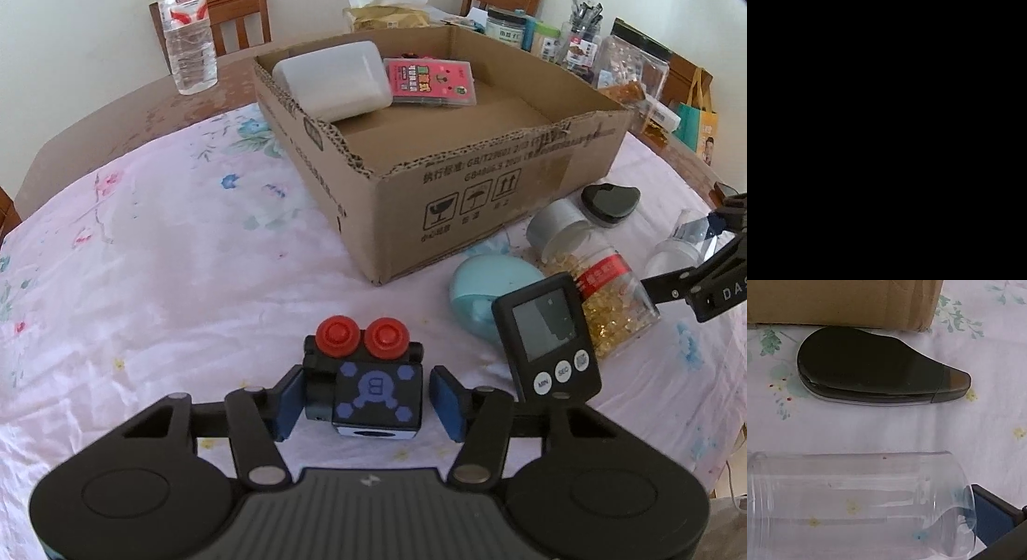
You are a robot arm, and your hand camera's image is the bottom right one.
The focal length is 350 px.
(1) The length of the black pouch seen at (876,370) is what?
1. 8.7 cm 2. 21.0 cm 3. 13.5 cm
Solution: 1
